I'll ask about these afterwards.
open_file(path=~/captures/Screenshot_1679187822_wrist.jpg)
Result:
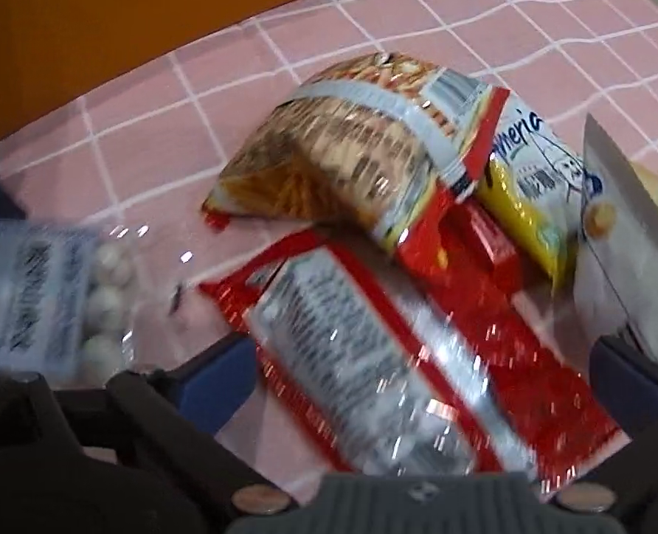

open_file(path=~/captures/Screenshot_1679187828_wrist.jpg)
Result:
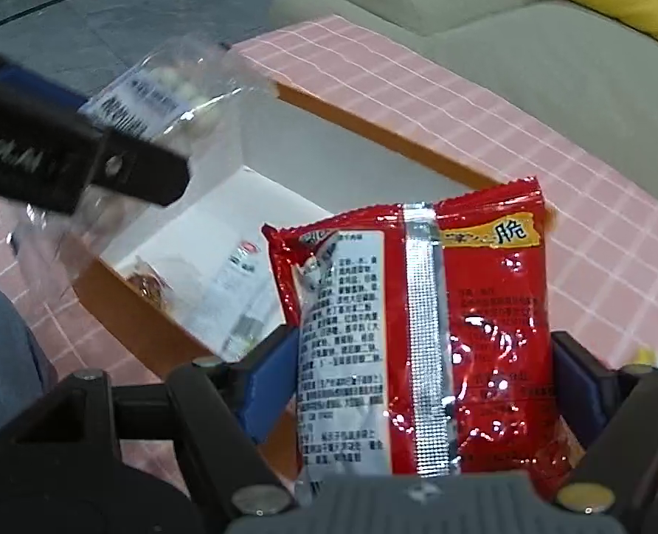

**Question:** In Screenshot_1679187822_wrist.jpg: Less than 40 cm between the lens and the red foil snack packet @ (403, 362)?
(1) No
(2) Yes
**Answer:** 2

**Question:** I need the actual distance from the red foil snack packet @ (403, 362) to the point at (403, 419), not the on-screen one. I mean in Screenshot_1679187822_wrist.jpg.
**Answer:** 1.6 cm.

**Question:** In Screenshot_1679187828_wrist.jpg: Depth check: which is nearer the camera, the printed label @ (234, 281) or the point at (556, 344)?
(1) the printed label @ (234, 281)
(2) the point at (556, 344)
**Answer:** 2

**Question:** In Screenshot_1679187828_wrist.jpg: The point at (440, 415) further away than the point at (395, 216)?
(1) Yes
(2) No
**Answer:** 2

